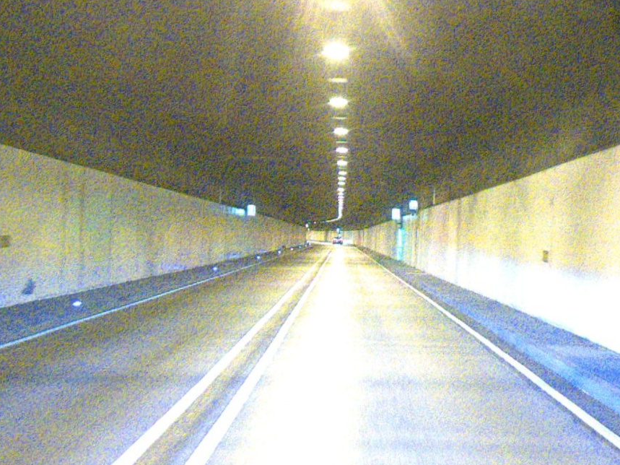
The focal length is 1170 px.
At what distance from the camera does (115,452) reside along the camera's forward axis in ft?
27.6

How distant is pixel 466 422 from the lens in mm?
9746

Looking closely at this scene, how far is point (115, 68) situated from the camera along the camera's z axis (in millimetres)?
25555

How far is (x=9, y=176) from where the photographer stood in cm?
2070

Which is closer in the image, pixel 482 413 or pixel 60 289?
pixel 482 413

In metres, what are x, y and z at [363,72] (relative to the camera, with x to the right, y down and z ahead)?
(1.08, -3.07, 23.45)

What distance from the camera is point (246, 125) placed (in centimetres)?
3823

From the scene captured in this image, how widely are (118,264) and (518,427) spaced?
73.7 ft

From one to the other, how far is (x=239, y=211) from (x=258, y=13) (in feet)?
159

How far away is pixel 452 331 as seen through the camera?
19013mm

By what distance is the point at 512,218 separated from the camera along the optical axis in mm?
25495

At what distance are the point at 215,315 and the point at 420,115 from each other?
1371 cm

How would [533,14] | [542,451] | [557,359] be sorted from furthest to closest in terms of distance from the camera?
1. [533,14]
2. [557,359]
3. [542,451]

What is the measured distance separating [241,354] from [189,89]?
47.8 ft

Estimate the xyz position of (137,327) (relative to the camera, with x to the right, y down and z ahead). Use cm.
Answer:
(-280, 148, 1927)

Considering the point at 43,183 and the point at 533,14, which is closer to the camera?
the point at 533,14

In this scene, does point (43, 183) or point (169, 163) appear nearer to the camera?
point (43, 183)

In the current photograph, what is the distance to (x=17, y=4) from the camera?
18733 mm

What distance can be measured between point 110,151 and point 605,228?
52.9 ft

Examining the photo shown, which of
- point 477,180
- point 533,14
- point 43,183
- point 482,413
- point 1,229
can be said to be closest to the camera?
point 482,413

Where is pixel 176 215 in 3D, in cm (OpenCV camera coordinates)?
(-467, -57, 4128)

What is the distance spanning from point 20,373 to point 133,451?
5.18 metres

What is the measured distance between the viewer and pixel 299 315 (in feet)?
74.2
